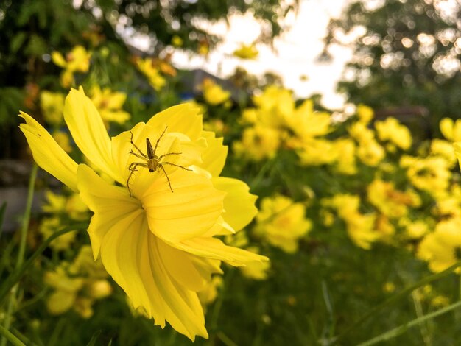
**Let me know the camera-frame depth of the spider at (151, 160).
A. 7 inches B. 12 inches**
A

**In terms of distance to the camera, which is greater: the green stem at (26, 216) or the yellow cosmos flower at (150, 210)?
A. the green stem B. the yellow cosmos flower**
A

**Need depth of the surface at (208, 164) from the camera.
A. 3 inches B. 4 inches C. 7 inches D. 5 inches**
C

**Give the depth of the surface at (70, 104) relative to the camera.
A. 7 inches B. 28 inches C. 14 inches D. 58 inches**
A

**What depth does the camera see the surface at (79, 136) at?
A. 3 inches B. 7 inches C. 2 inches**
B

